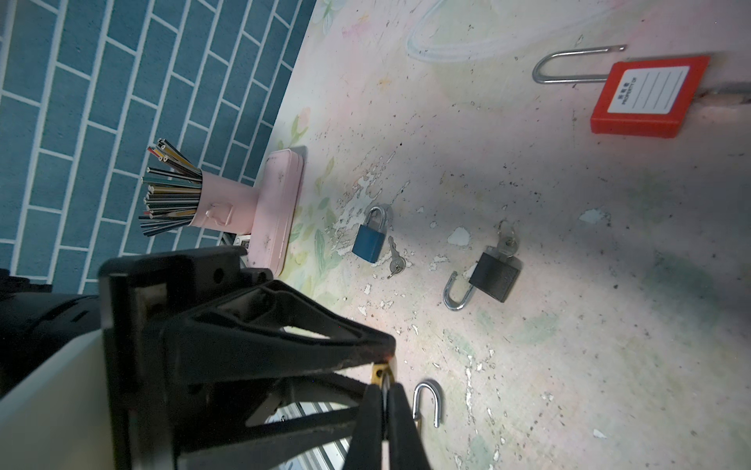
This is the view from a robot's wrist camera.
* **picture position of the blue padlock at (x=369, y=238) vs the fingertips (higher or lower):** Higher.
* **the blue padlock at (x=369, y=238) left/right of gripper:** Left.
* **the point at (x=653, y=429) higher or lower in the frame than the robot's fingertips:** Lower.
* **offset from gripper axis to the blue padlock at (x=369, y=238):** 0.5in to the left and 1.8in down.
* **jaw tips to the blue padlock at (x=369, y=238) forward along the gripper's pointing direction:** 8.8in.
